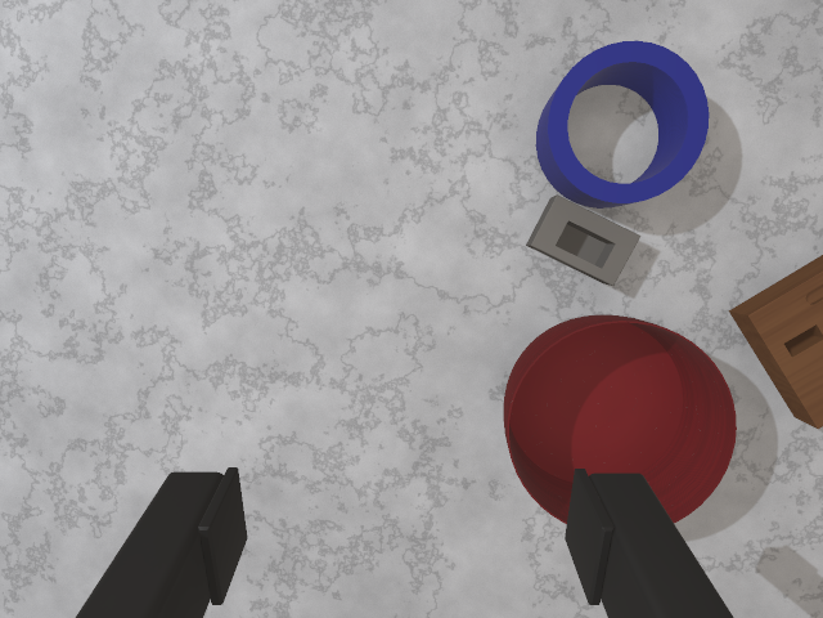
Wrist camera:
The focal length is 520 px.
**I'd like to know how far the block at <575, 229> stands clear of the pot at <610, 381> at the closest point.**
2 cm

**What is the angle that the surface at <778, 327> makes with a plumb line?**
90 degrees

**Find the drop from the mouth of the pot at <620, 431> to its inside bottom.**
6 cm

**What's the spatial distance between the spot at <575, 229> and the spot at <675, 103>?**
10 cm

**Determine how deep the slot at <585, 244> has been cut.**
2 cm

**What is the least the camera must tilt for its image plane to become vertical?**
82 degrees

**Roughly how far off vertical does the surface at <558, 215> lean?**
90 degrees

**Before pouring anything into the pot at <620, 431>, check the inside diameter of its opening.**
14 cm

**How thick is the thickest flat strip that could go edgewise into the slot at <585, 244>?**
2 cm

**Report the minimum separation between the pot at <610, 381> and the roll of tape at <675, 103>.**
8 cm

